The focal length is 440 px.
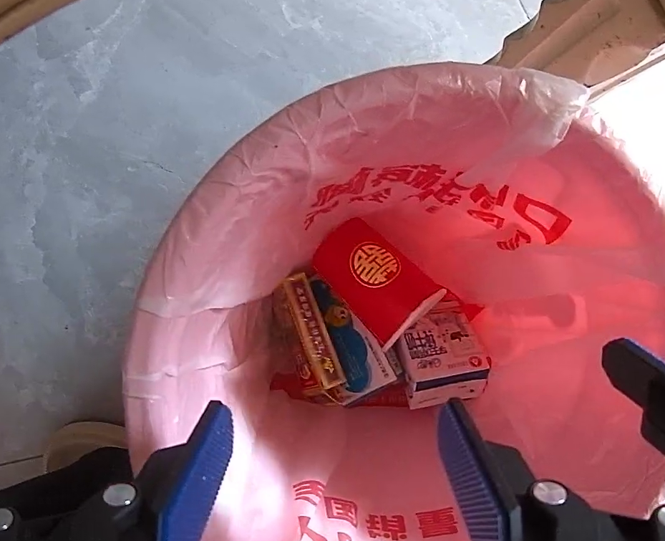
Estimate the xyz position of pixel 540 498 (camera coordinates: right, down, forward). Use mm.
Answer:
(40, 43, 69)

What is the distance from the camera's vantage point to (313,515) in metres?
0.21

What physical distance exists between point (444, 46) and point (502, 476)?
0.46 meters

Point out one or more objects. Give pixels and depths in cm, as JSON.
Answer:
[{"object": "pink-lined bin", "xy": [167, 342], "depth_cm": 14.0}]

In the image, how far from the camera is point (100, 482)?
22.9cm

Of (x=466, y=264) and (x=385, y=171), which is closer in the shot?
(x=385, y=171)

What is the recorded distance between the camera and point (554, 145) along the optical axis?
0.15 metres

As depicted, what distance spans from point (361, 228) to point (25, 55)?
1.485 ft

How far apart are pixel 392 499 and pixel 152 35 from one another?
48.7 cm

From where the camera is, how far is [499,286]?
30.4 centimetres

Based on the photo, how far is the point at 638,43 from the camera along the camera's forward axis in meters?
0.17

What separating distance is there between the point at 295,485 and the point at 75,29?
513 mm

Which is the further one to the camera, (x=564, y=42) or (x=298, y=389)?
(x=298, y=389)

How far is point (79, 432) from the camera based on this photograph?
353mm

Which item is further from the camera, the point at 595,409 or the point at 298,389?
the point at 298,389

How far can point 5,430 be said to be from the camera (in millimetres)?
377

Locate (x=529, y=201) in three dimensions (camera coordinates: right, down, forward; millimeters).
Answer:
(107, -39, 222)

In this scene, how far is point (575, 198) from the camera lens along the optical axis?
192 millimetres
